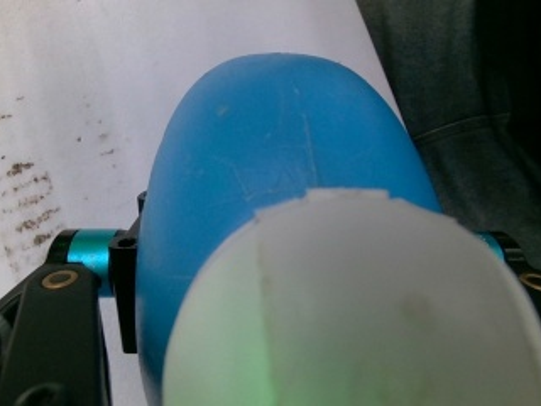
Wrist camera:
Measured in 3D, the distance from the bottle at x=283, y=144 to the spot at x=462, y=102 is 29.4 centimeters.
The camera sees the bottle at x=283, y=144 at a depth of 8.9 centimeters.
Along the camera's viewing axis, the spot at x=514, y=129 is 30.4 centimeters out.
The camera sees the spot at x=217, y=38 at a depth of 23.4 centimeters.
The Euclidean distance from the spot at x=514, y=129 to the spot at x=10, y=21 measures 37.1 centimeters.
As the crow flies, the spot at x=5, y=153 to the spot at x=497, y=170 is 36.8 centimeters.
